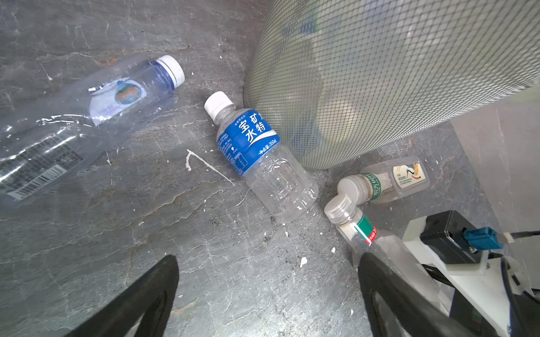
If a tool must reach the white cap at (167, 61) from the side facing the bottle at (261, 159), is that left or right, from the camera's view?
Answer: right
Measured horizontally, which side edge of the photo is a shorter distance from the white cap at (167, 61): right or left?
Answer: left
